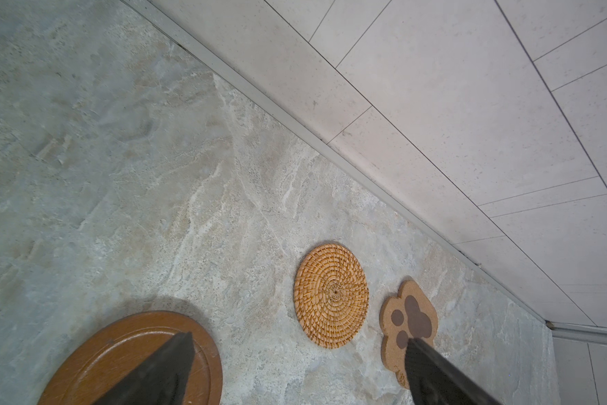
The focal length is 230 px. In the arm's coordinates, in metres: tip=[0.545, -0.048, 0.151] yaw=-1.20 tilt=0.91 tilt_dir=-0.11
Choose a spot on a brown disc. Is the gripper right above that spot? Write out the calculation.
Brown disc: at (115, 351)
Spot straight below the gripper: (217, 317)
Gap right in the picture: about -0.070 m
Gap up in the picture: about -0.016 m
Picture right, in the arm's axes = (cos(yaw), sin(yaw)) = (cos(-1.20), sin(-1.20)) = (0.362, -0.932)
Picture up, in the arm's axes = (-sin(yaw), cos(yaw)) = (0.932, 0.362)
Move = gap right * picture right + gap up * picture up = -0.070 * (0.362, -0.932) + (-0.016) * (0.932, 0.362) = (-0.040, 0.059) m
Target = tip + move = (0.545, -0.048) + (-0.040, 0.059) = (0.505, 0.011) m
Length of the move = sqrt((-0.040)^2 + 0.059^2) = 0.071 m
Lined up (within 0.02 m)? 0.071 >= 0.02, so no
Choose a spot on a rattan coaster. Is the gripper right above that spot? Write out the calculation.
Rattan coaster: at (330, 293)
Spot straight below the gripper: (217, 317)
Gap right in the picture: about 0.123 m
Gap up in the picture: about 0.016 m
Picture right, in the arm's axes = (cos(yaw), sin(yaw)) = (cos(-1.20), sin(-1.20)) = (0.362, -0.932)
Picture up, in the arm's axes = (-sin(yaw), cos(yaw)) = (0.932, 0.362)
Move = gap right * picture right + gap up * picture up = 0.123 * (0.362, -0.932) + 0.016 * (0.932, 0.362) = (0.059, -0.109) m
Target = tip + move = (0.545, -0.048) + (0.059, -0.109) = (0.604, -0.157) m
Length of the move = sqrt(0.059^2 + (-0.109)^2) = 0.124 m
Lined up (within 0.02 m)? 0.124 >= 0.02, so no
